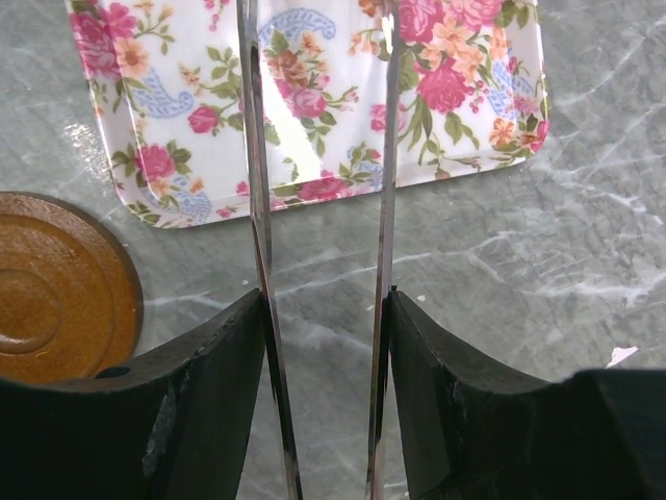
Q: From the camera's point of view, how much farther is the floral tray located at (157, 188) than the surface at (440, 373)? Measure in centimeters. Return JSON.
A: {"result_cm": 12.1}
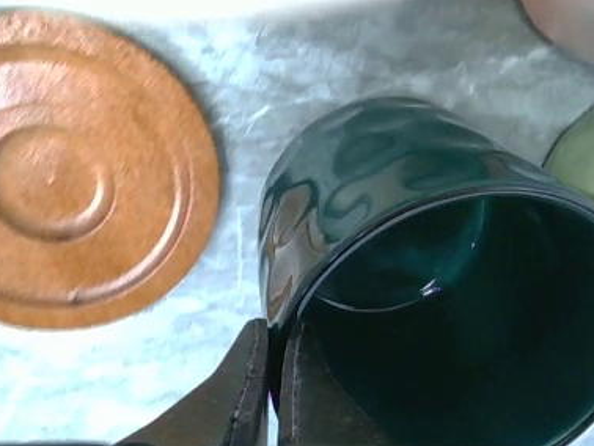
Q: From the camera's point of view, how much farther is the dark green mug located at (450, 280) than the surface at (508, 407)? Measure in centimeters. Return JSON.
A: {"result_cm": 4.4}
